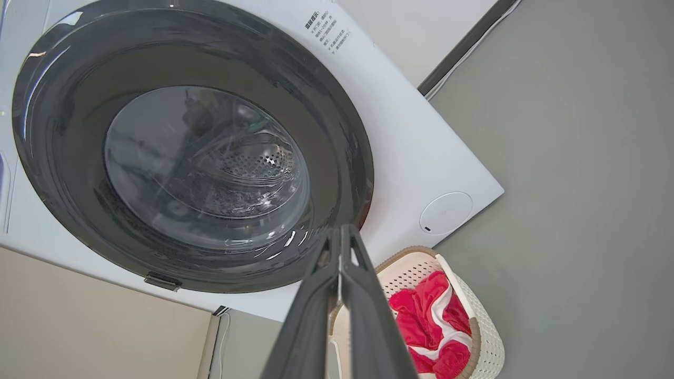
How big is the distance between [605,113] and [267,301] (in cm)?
80.1

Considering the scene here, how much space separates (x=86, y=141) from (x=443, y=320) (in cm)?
59.3

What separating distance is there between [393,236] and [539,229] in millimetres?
264

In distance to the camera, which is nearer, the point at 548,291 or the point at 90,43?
the point at 90,43

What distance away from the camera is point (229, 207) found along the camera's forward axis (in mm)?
512

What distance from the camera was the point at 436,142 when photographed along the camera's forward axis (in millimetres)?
435

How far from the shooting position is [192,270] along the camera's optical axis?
0.508 meters

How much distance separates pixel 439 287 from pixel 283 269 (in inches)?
11.82

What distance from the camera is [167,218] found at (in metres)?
0.483

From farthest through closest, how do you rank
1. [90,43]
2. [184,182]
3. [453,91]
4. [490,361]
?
1. [453,91]
2. [184,182]
3. [490,361]
4. [90,43]

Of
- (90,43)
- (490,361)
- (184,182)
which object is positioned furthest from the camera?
(184,182)

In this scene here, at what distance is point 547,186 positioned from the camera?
479 mm

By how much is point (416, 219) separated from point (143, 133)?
0.500 meters

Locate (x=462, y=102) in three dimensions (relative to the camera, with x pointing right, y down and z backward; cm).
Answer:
(36.9, -25.7, -75.2)

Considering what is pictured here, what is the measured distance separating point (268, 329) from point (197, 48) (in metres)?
1.022

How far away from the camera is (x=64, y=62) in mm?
268

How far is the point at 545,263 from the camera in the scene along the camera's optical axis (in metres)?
0.429

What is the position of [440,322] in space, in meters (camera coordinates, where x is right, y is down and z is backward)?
(0.169, 0.216, -0.420)

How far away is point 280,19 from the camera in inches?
12.10

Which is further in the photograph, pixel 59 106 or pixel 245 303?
pixel 245 303

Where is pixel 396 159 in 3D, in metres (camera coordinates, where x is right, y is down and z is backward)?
(0.101, -0.052, -0.442)

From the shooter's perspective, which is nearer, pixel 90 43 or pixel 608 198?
pixel 90 43

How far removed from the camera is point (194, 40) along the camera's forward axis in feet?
0.915
